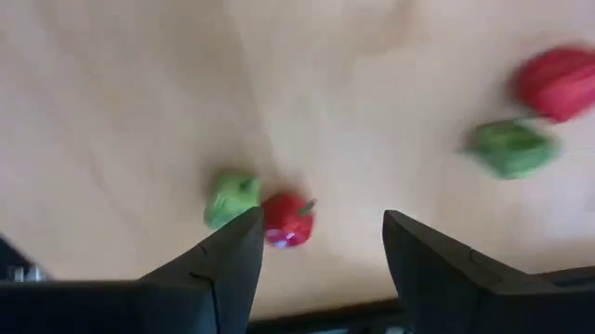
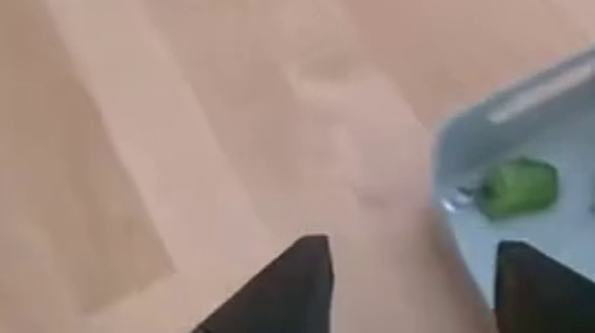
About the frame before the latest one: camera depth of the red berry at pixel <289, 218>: 169 mm
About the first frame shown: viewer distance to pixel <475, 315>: 61 mm
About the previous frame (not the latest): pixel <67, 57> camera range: 132 mm
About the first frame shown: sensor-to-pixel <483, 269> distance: 66 mm
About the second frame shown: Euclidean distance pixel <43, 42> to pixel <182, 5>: 76 mm
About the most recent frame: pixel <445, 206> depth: 345 mm
